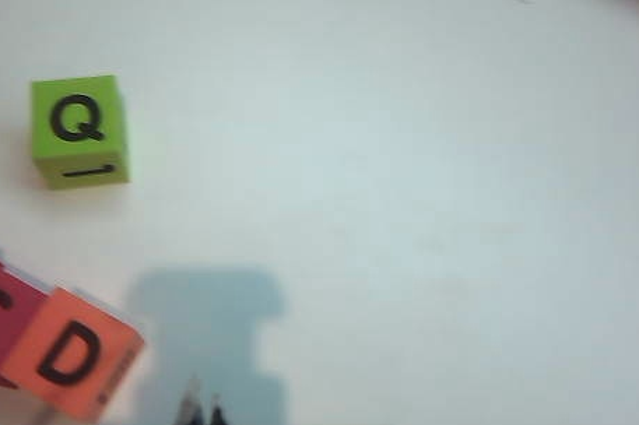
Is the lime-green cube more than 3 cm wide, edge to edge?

yes

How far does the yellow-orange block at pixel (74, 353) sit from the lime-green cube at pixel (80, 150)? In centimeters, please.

11.4

